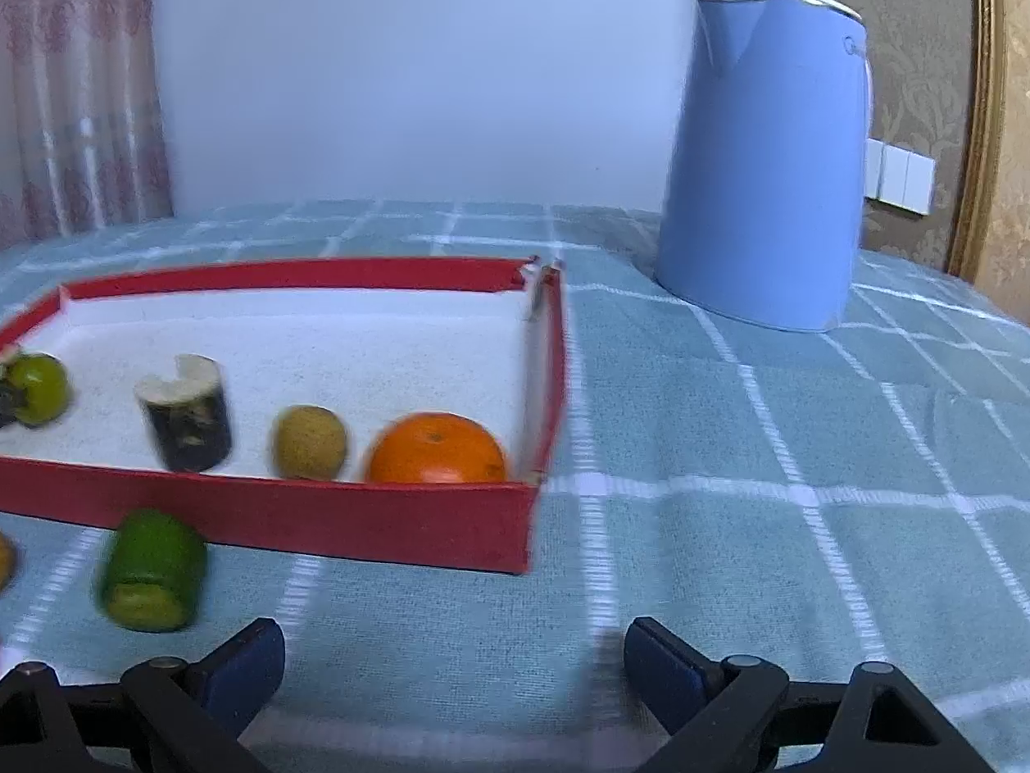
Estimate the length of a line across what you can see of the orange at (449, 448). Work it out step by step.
Physical size: about 4.0 cm
Edge pixels: (371, 448), (502, 448)
Size in pixels = 502 - 371 = 131 px
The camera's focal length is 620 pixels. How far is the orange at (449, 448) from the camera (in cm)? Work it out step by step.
Depth = focal length * physical size / size in pixels = 620 * 4.0 / 131 = 18.9 cm
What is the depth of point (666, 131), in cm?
84.0
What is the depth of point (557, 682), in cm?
15.4
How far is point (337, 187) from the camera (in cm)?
110.4
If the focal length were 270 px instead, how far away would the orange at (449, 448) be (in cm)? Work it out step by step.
Depth = focal length * physical size / size in pixels = 270 * 4.0 / 131 = 8.2 cm
